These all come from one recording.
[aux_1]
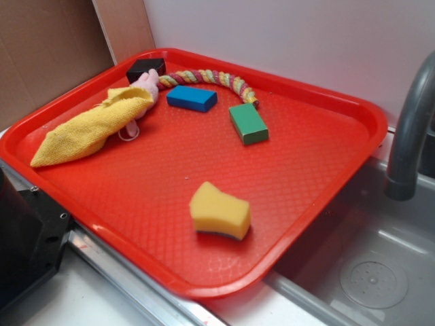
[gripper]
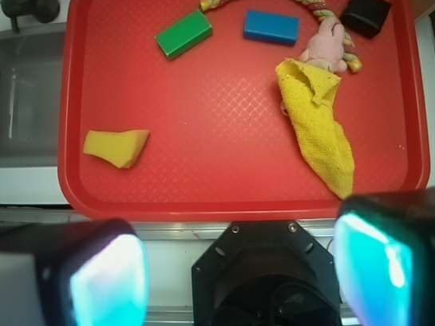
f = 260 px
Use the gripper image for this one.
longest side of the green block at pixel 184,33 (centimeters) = 6.1
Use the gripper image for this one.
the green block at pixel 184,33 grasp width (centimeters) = 3.2
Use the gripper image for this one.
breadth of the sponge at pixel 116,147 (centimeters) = 3.8
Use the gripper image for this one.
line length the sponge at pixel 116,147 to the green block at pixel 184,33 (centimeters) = 14.5
